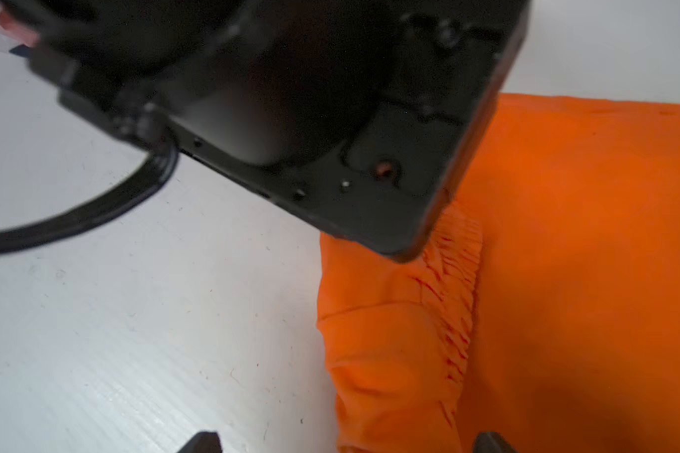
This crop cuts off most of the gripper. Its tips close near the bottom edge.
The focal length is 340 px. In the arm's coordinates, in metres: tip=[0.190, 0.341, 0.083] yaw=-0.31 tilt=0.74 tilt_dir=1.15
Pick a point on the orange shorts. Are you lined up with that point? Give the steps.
Orange shorts: pixel (641, 273)
Going straight down, the gripper lands at: (341, 437)
Error right in the image ≈ 0.171 m
Error up in the image ≈ 0.067 m
Image right, in the arm's axes = (cos(yaw), sin(yaw)) = (cos(-0.31), sin(-0.31)) = (0.952, -0.305)
Image up, in the arm's axes = (-sin(yaw), cos(yaw)) = (0.305, 0.952)
Move = error right × image right + error up × image up = 0.171 × (0.952, -0.305) + 0.067 × (0.305, 0.952) = (0.183, 0.012) m
New position = tip + move = (0.190, 0.341) + (0.183, 0.012) = (0.373, 0.353) m
Distance to move = √(0.183² + 0.012²) = 0.183 m
Lined up (within 0.02 m)? 0.183 ≥ 0.02, so no
